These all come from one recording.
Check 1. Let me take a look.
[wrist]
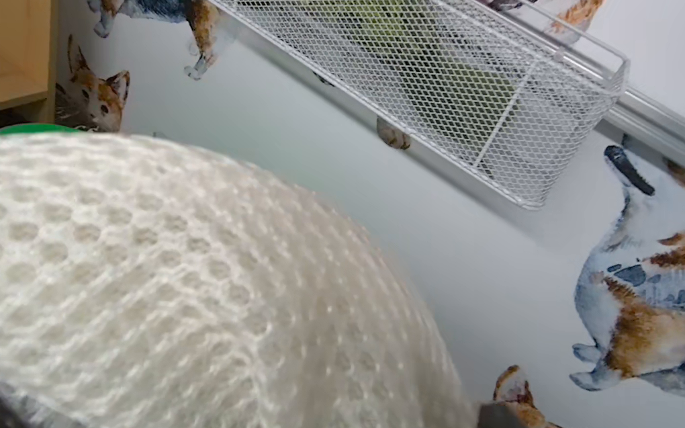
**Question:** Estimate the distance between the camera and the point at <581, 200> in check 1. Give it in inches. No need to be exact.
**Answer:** 19 inches

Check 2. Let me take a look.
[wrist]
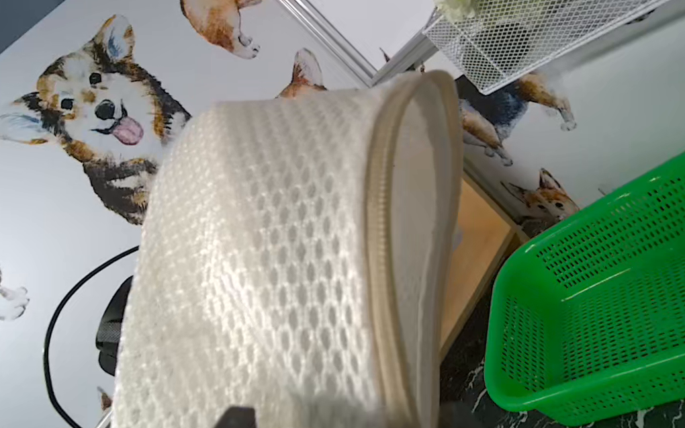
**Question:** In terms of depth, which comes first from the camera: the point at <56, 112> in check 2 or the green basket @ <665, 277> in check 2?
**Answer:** the green basket @ <665, 277> in check 2

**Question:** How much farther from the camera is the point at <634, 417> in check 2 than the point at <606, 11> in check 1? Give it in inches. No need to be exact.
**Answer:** 5 inches

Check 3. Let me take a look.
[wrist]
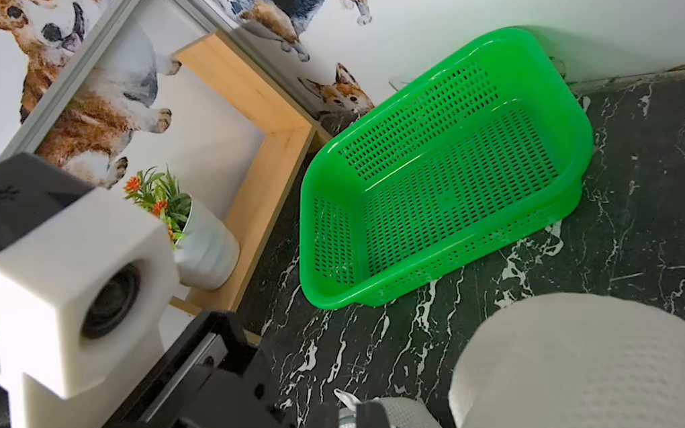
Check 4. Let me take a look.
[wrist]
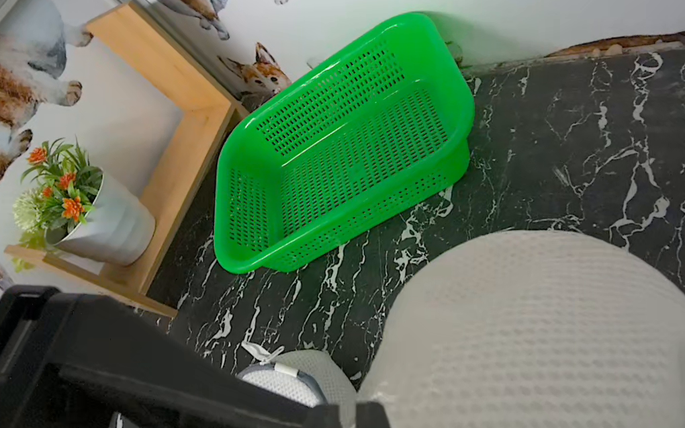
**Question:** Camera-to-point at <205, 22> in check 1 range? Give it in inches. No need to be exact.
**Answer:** 24 inches

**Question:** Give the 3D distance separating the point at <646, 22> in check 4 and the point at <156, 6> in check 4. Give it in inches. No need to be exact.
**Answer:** 31 inches

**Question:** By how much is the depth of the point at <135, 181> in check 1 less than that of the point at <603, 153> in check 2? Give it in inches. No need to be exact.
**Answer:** 24 inches

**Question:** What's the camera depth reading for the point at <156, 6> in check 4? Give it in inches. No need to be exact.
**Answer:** 33 inches

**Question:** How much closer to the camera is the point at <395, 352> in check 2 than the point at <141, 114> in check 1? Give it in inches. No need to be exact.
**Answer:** 25 inches

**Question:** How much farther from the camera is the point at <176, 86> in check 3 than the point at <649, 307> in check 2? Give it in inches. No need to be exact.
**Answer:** 9 inches

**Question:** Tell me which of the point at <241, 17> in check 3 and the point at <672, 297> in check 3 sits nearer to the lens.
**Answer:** the point at <672, 297> in check 3

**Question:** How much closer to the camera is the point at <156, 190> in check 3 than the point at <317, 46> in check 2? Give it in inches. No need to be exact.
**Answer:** 10 inches

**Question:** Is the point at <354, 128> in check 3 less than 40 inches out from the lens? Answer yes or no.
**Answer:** yes

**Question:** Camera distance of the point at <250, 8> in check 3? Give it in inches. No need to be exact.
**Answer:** 30 inches

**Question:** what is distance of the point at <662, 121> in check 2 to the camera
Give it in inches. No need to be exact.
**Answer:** 23 inches

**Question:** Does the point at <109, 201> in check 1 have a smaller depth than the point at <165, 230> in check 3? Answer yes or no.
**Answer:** yes

